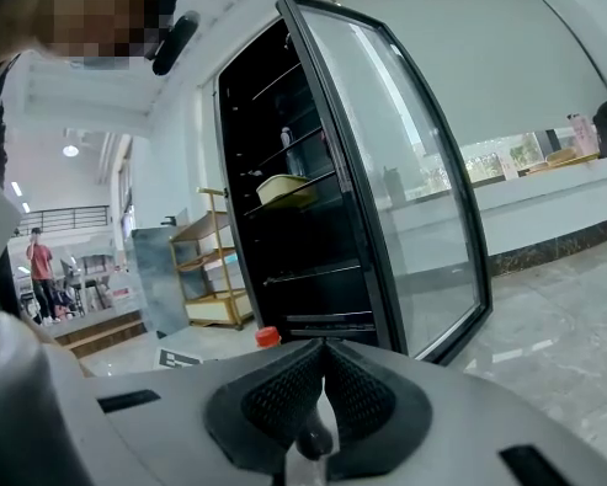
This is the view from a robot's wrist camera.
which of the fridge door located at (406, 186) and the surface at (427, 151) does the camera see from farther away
The surface at (427, 151) is further.
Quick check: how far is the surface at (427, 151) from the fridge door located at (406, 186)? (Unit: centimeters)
My estimate is 16.2 centimeters.
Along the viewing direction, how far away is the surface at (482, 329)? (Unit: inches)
Depth: 12.4 inches.
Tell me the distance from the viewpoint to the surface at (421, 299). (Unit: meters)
I'd say 0.307 meters.
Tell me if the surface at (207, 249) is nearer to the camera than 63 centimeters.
No.
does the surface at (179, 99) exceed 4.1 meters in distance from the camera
No.
